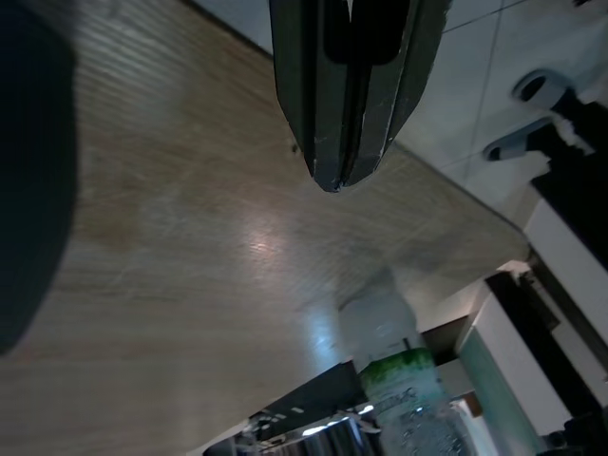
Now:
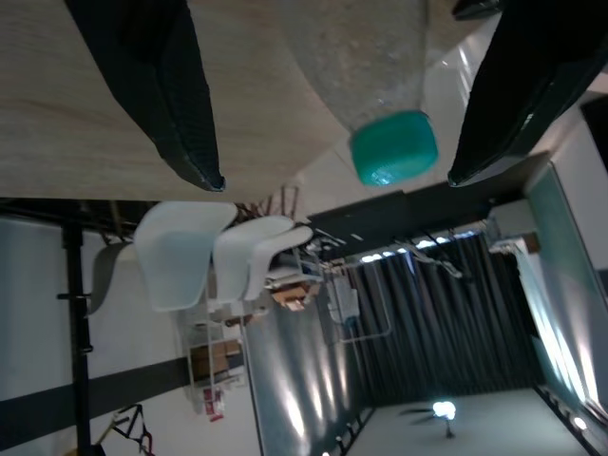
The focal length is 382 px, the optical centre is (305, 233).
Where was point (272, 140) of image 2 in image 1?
[207, 419]
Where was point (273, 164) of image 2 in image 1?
[207, 431]
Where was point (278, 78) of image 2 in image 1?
[215, 389]
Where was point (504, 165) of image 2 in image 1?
on the gripper
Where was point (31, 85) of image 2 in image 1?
out of view
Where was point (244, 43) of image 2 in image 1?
[181, 380]
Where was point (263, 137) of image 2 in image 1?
[197, 419]
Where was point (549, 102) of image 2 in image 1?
on the gripper
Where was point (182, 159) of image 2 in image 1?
on the gripper
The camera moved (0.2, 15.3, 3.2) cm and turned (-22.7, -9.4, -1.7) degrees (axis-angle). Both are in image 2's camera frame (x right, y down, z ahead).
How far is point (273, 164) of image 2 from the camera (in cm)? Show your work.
In image 1: (207, 431)
Lens distortion: small
Corrected for the turn = (207, 431) rotated by (22.7, 9.4, 1.7) degrees = (276, 260)
Parallax in y = 260 - 164 = 96 px
Pixels from centre = 260 - 233 = 27 px
Depth = (focal length * move down - pixels from centre * move ahead) / parallax = (382 * 15.3 - 27 * 3.2) / 96 = (5844.6 - 86.4) / 96 = 5758.2 / 96 = 60.0 cm
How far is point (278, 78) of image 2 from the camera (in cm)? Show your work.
In image 1: (215, 389)
Lens distortion: small
Corrected for the turn = (215, 389) rotated by (22.7, 9.4, 1.7) degrees = (282, 226)
Parallax in y = 226 - 78 = 148 px
Pixels from centre = 226 - 233 = -7 px
Depth = (focal length * move down - pixels from centre * move ahead) / parallax = (382 * 15.3 - (-7) * 3.2) / 148 = (5844.6 - (-22.4)) / 148 = 5867 / 148 = 39.6 cm
